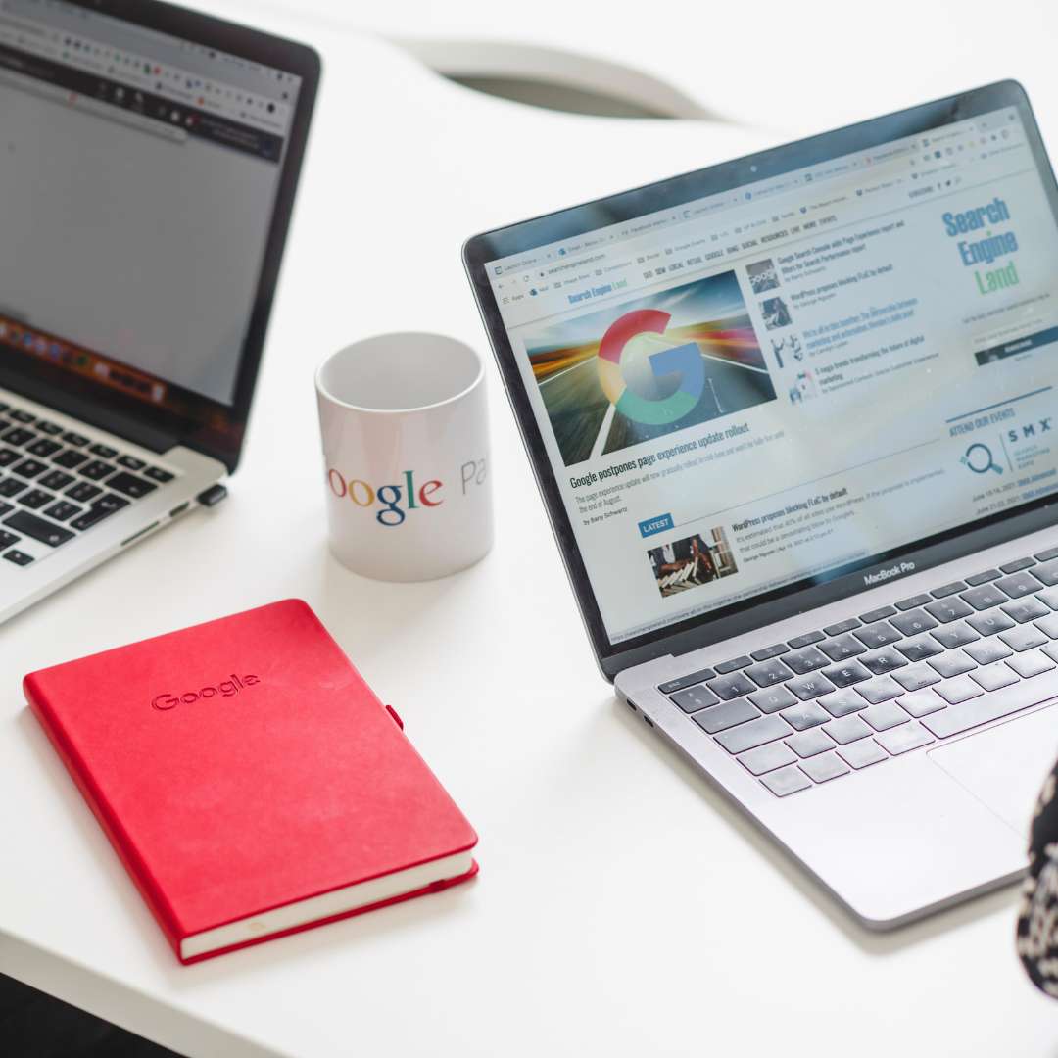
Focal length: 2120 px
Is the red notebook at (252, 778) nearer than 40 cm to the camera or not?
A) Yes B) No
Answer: B)
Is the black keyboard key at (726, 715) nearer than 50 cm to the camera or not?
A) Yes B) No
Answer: B)
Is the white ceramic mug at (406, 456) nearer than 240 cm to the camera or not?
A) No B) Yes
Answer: B)
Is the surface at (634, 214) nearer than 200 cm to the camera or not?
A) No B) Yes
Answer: B)
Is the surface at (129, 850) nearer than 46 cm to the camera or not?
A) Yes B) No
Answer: B)
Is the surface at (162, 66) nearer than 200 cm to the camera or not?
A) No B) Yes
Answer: B)
